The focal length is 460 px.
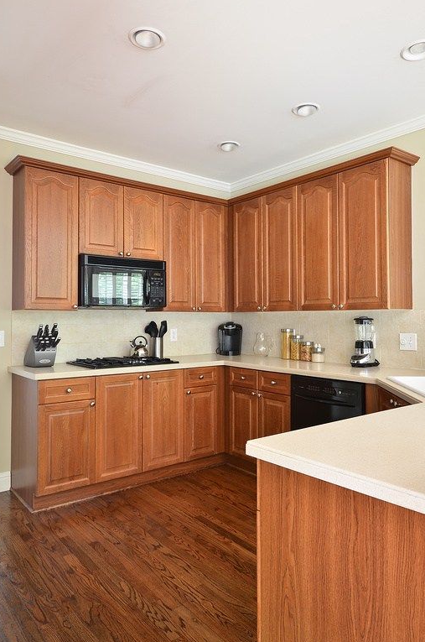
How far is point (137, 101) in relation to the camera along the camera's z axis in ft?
9.53

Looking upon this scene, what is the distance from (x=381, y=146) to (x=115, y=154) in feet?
7.07

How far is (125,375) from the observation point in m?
3.43

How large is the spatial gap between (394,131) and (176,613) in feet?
10.9

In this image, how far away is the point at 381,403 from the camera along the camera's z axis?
2851mm

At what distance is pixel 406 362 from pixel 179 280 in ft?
6.48

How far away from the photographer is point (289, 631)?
1302mm

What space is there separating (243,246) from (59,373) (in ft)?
6.84

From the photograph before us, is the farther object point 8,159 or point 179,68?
point 8,159

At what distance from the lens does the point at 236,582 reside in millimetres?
2236

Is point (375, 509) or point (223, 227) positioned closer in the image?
point (375, 509)

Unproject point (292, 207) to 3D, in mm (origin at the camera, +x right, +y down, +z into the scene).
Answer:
(667, -939, 3825)

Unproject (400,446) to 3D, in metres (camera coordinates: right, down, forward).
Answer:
(0.53, 0.36, 1.31)

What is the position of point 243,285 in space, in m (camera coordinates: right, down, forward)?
(0.29, -0.33, 4.33)

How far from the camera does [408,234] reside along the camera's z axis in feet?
10.8

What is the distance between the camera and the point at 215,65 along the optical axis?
2511mm

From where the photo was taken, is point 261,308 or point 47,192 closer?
point 47,192

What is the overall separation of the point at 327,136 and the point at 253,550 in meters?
2.92

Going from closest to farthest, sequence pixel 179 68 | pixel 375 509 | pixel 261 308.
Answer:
pixel 375 509 < pixel 179 68 < pixel 261 308

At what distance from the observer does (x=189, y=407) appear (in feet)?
12.6

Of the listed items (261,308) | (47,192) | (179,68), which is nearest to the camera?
(179,68)

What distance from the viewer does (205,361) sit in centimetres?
396

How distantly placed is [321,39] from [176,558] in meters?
2.76
